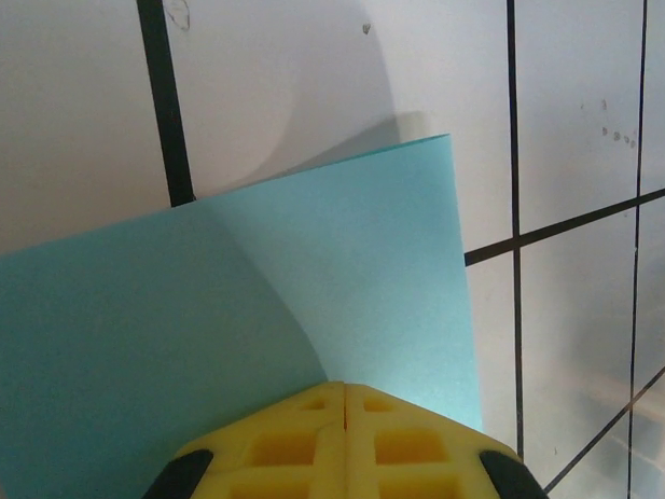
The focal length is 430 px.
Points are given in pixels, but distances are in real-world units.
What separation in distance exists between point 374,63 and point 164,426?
0.082 metres

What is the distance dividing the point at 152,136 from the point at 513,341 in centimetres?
12.1

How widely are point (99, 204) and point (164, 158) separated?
0.012 metres

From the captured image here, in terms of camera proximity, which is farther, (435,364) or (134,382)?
(435,364)

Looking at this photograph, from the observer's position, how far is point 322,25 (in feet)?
0.274

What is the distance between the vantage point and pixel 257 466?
65 mm

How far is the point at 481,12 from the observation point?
0.367ft

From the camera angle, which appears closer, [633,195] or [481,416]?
[481,416]

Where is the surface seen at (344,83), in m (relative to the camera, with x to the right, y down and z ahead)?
(0.002, -0.034, 0.088)

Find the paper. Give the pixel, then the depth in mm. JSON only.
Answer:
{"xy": [315, 292], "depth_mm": 85}

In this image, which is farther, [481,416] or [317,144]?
[481,416]

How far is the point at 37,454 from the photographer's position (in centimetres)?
6.1

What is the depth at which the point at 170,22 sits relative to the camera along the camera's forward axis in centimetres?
6.7

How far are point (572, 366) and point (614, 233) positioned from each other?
2.34 inches

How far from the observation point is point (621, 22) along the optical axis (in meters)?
0.162

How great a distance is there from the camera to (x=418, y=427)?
0.072 metres

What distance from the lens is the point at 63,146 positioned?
6.0 centimetres

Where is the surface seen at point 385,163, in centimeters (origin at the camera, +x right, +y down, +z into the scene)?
(1.2, -1.9, 9.3)
